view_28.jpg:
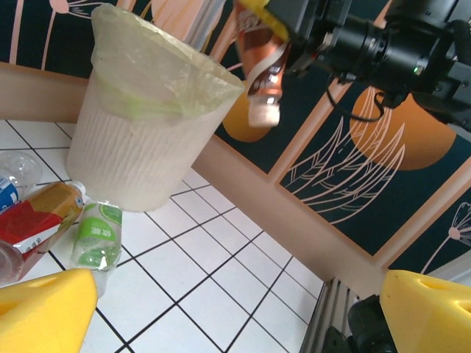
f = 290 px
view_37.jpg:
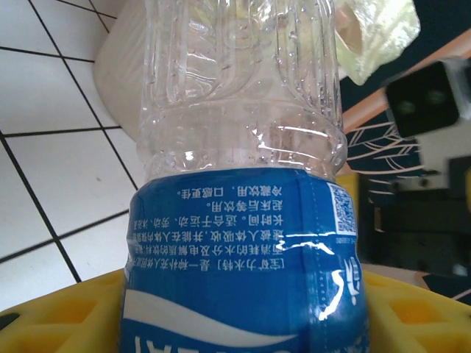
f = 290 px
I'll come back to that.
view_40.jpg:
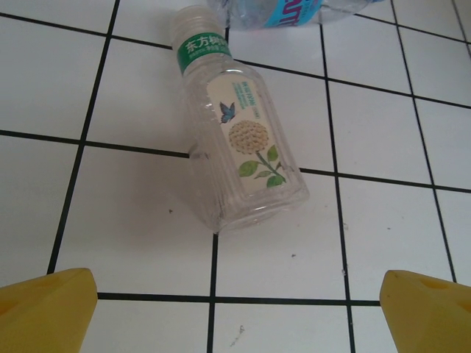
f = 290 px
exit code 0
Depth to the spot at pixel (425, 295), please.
7.5 centimeters
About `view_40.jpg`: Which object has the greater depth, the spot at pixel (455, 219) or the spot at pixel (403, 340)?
The spot at pixel (455, 219)
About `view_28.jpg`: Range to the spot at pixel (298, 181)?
80.5 centimeters
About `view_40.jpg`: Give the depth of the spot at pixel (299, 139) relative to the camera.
24.9 centimeters
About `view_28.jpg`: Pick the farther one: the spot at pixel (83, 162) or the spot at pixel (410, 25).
The spot at pixel (83, 162)
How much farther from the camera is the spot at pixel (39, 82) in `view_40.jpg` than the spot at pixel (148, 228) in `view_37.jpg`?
15.1 centimeters
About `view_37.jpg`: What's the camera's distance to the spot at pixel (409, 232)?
18.6 centimeters
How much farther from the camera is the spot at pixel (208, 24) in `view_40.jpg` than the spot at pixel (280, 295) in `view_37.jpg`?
15.6 centimeters
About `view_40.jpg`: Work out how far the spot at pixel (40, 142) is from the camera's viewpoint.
19.9 centimeters
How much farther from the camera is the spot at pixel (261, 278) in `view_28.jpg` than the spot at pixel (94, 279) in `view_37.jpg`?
52.6 centimeters
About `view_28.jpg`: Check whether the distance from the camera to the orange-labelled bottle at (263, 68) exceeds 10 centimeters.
Yes
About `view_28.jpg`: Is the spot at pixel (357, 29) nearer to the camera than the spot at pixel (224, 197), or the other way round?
The spot at pixel (357, 29)
